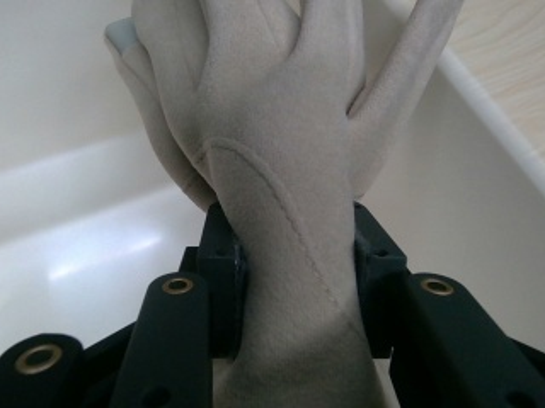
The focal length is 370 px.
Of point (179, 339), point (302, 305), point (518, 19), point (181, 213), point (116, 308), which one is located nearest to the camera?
point (179, 339)

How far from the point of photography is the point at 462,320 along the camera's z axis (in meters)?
0.064

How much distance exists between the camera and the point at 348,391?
75 mm

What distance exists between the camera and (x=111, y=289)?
22.4 cm

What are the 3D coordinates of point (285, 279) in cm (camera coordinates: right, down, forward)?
(0.3, 1.6, 8.0)

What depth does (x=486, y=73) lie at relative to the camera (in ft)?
1.090

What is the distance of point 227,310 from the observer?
7.7 cm

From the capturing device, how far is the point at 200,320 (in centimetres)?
6.2

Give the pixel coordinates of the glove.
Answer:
[275,153]

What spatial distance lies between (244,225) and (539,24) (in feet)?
1.421

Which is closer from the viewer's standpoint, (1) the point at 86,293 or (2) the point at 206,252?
(2) the point at 206,252

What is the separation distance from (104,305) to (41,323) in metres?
0.037

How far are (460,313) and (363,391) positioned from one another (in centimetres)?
2.6

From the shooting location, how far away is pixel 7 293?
0.213m

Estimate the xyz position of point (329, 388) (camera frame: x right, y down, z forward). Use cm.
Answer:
(1.1, 3.7, 7.5)

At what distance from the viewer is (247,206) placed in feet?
0.279

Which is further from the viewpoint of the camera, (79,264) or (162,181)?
(162,181)

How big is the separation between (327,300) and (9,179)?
24.3cm
